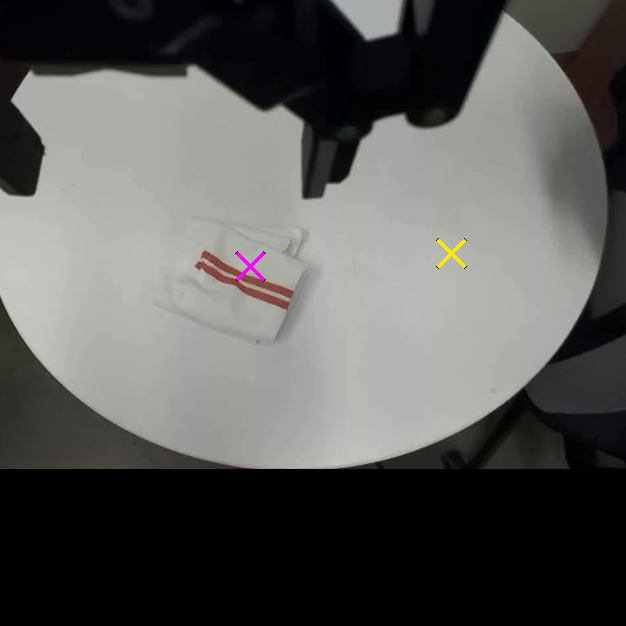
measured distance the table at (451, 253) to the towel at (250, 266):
270 millimetres.
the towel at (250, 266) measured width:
161 millimetres.
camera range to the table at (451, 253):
641 millimetres.
